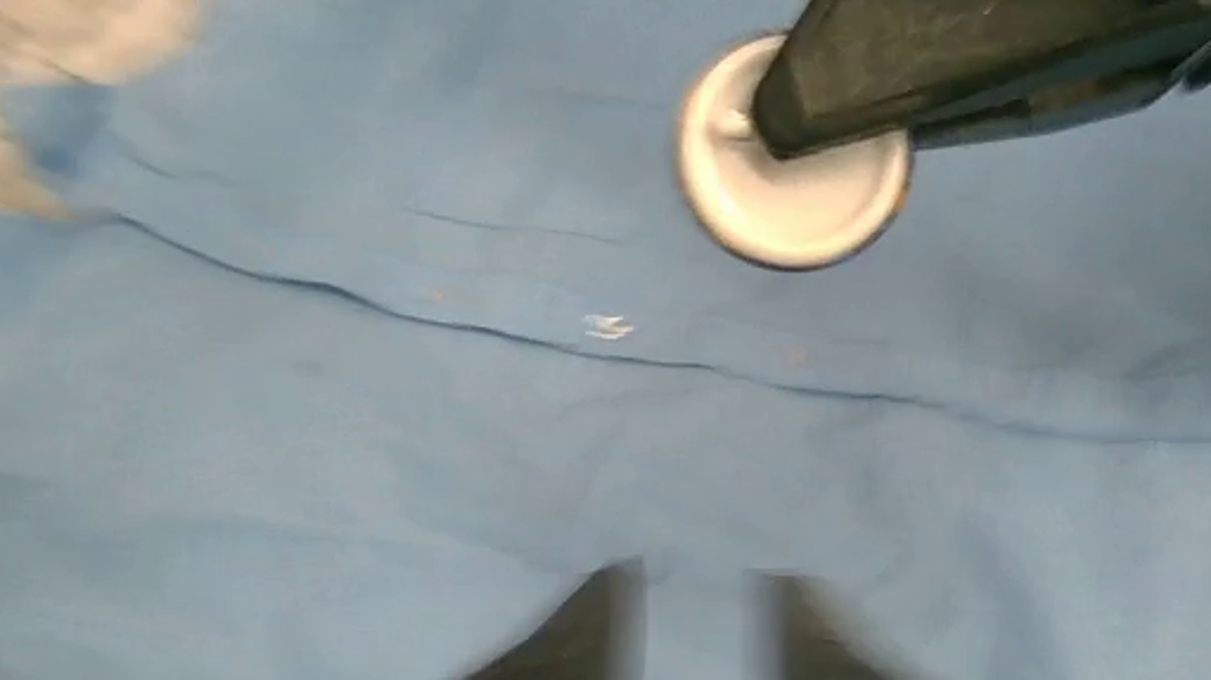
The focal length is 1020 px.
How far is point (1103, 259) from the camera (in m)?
0.485
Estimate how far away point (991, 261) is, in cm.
48.5
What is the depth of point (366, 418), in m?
0.453
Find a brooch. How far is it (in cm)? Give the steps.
Pixel: (792, 197)
Opposite edges: (687, 91), (874, 237)
Span in the image = sqrt((874 - 687)^2 + (237 - 91)^2) = 237 px
Real span ≈ 4.3 cm
Distance from the camera = focal length * real span / span in the image = 1020 * 4.3 / 237 = 18.5 cm
